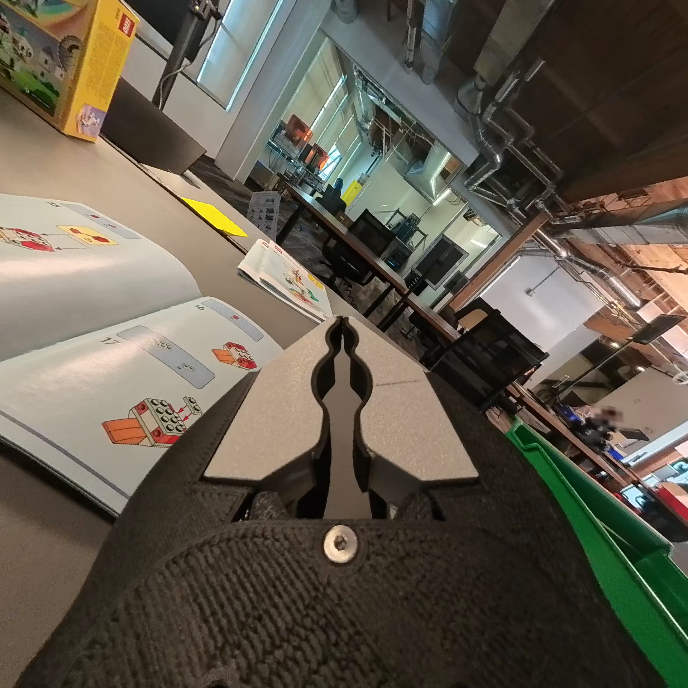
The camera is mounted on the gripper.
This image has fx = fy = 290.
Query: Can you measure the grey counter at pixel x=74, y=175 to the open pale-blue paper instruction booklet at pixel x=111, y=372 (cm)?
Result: ~25.2 cm
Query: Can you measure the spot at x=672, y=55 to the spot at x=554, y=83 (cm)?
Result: ~87.1 cm
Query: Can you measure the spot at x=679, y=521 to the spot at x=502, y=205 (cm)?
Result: ~462.2 cm
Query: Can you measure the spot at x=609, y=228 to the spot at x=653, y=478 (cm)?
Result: ~456.4 cm
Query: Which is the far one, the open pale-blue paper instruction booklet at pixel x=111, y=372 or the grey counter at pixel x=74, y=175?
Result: the grey counter
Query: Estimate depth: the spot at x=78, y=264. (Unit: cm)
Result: ~17.0 cm
